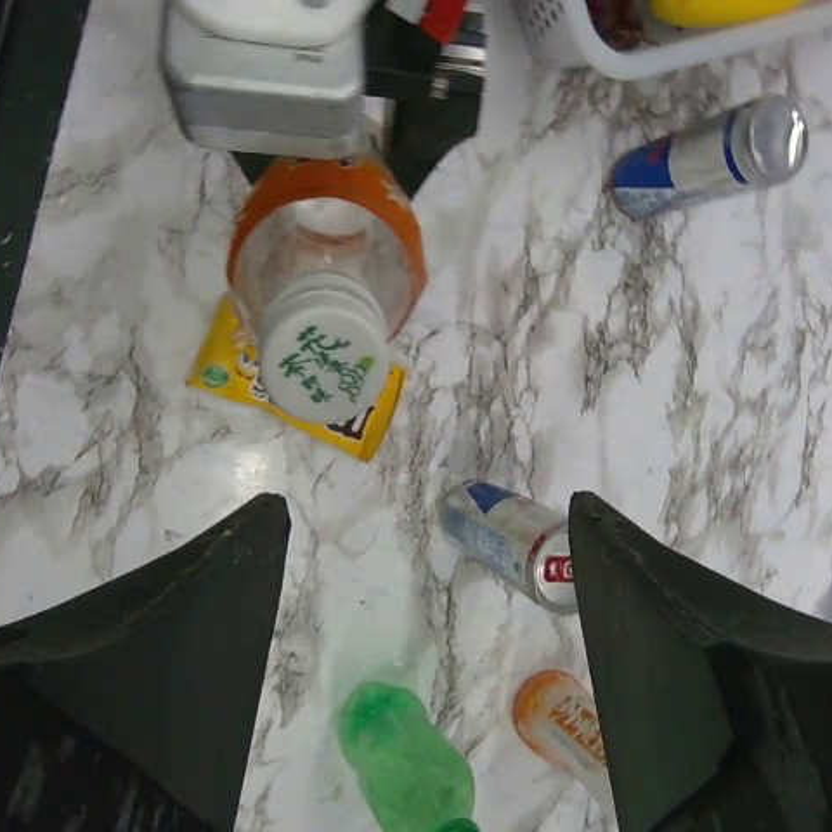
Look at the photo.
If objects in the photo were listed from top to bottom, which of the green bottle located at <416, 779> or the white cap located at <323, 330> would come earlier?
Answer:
The white cap.
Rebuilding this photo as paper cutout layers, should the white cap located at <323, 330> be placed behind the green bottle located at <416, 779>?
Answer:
No.
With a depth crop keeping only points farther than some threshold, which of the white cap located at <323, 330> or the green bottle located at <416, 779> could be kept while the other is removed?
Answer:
The green bottle.
